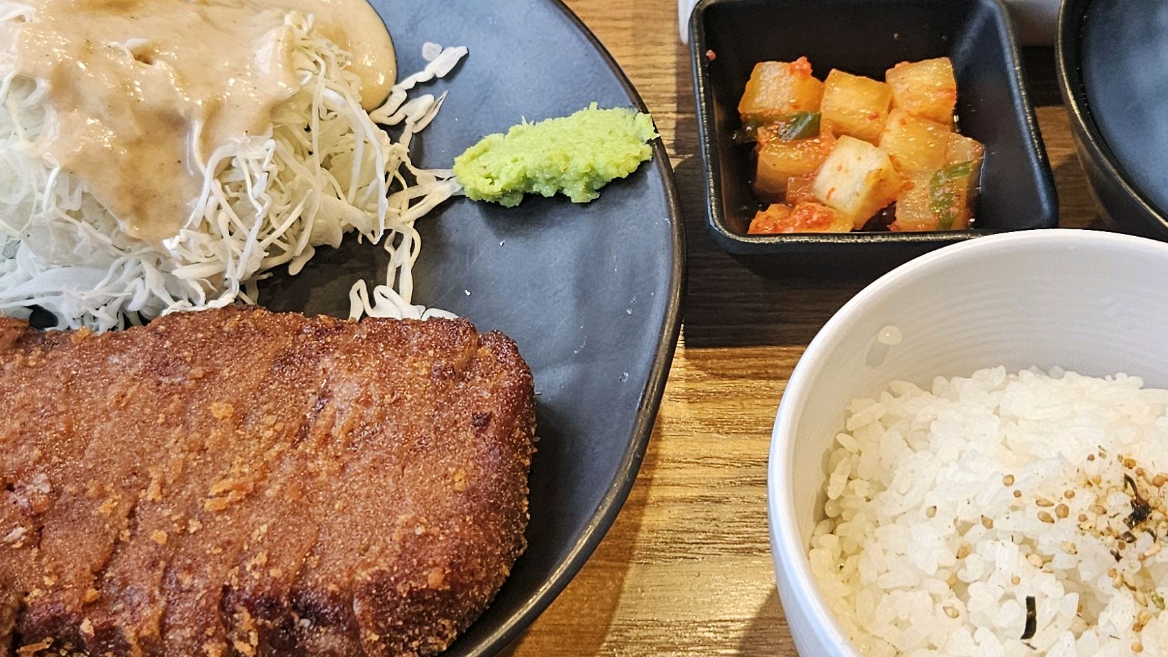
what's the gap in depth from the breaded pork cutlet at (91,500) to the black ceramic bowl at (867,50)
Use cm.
7.4
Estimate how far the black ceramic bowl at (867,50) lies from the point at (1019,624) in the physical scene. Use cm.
14.7
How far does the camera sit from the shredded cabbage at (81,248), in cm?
41.8
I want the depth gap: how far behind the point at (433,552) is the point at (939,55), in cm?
9.2
